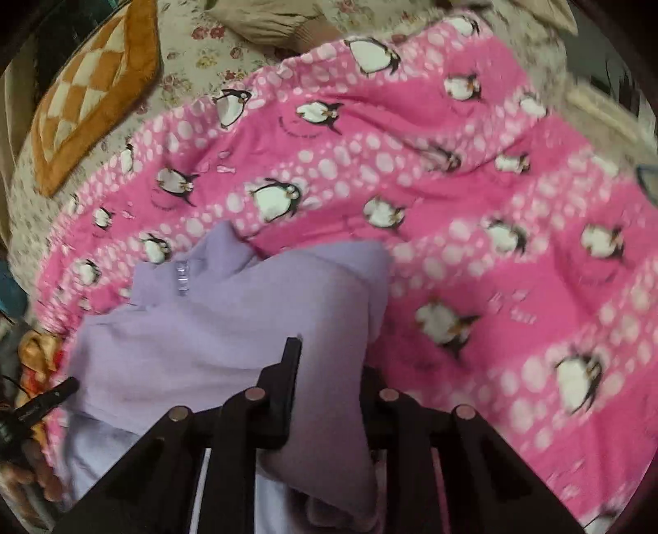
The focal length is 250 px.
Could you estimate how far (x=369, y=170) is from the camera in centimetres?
23.5

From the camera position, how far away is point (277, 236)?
268 millimetres

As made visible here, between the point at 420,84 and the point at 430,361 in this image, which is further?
the point at 420,84

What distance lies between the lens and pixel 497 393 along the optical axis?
120 millimetres

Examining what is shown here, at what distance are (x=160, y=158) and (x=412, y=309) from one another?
303 millimetres

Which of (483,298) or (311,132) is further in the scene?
(311,132)

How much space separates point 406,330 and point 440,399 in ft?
0.19

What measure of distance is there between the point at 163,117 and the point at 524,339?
40.2cm

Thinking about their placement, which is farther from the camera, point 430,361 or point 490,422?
point 430,361

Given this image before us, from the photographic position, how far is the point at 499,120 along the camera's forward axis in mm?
182

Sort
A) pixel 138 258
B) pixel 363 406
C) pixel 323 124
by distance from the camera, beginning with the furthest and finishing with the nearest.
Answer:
pixel 138 258
pixel 323 124
pixel 363 406

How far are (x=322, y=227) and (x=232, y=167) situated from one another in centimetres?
12.2

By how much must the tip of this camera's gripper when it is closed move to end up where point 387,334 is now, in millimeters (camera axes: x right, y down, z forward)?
(51, 4, 52)

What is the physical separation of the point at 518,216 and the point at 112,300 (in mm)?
564

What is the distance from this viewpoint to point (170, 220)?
10.14 inches

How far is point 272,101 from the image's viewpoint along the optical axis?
0.23 m

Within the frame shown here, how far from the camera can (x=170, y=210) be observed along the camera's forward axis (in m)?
0.25

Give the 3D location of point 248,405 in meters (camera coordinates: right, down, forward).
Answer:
(-0.022, 0.040, 0.071)

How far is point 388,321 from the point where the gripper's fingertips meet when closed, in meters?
0.08

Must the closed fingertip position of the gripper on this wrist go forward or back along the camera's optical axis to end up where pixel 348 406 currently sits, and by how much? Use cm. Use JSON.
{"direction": "back", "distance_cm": 4.9}

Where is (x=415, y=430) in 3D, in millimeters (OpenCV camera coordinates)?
(29, 44, 61)

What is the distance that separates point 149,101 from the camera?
0.23 m

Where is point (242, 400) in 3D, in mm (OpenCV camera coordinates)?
(-25, 39, 74)

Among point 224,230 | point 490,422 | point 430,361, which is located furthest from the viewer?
point 224,230

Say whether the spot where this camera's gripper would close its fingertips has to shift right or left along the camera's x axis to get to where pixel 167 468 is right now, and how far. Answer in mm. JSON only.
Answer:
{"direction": "left", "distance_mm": 41}

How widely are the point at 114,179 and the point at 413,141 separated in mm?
396

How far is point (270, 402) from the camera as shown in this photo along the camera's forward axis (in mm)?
76
